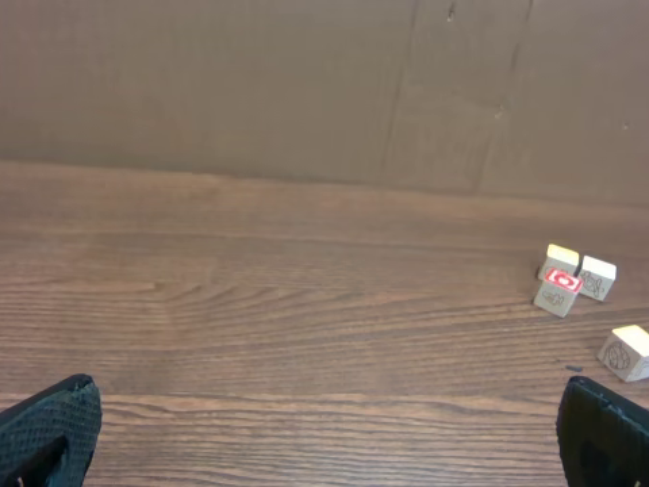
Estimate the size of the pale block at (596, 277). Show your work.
Real size ≈ 3.8 cm
Edges: (590, 297), (602, 261)
Size in the image = √((602 - 590)² + (297 - 261)²) = 38 px
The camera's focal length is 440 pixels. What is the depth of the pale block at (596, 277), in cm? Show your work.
Depth = focal length × real size / size in the image = 440 × 3.8 / 38 = 44.0 cm
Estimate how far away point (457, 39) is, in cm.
54.5
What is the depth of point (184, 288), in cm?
38.2
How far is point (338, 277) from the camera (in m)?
0.42
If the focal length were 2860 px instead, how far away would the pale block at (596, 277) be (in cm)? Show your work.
Depth = focal length × real size / size in the image = 2860 × 3.8 / 38 = 286.0 cm
